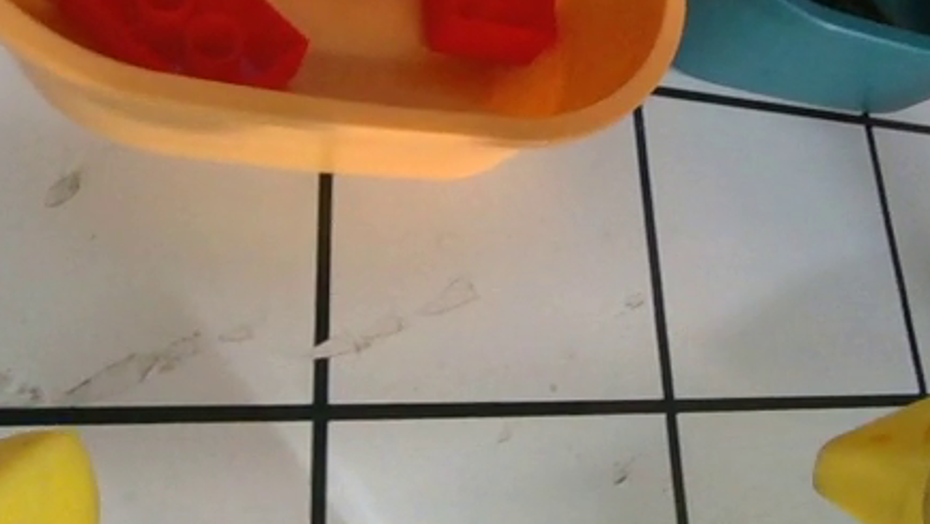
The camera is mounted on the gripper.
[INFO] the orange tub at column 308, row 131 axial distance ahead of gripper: 84 mm
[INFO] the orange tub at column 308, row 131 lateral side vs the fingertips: left
